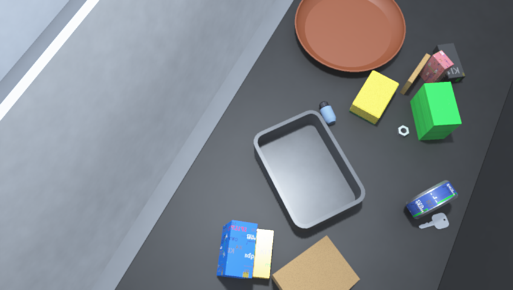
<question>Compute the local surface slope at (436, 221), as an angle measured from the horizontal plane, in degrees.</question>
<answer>1</answer>
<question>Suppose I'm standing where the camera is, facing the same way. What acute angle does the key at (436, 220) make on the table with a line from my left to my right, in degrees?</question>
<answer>15</answer>
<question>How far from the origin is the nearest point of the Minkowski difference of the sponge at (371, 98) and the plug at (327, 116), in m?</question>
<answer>0.035</answer>
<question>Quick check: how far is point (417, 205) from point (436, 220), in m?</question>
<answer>0.083</answer>
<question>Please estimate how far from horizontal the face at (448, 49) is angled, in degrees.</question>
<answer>0</answer>
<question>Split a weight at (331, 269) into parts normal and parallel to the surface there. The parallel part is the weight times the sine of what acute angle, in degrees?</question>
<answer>32</answer>
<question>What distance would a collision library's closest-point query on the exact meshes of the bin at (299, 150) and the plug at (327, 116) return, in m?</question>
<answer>0.014</answer>
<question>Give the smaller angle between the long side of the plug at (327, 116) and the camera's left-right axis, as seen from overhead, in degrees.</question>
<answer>70</answer>
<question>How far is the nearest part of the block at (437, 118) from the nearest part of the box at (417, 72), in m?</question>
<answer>0.019</answer>
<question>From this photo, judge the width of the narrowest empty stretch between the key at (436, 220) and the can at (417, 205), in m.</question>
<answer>0.008</answer>
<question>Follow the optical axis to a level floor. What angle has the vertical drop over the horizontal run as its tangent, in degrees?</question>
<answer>70</answer>
